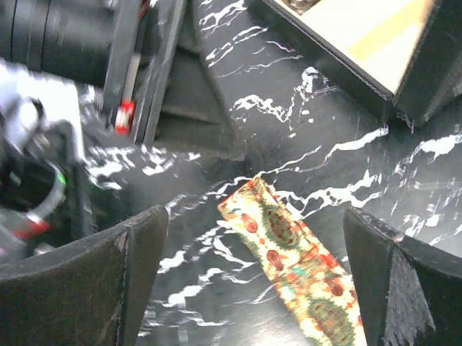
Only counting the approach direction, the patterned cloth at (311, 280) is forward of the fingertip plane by 1.3 centimetres.
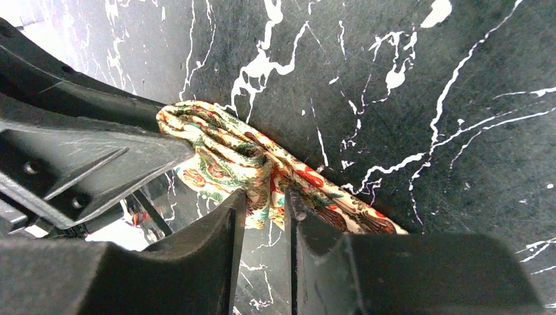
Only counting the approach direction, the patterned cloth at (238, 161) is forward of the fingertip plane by 1.1 centimetres.
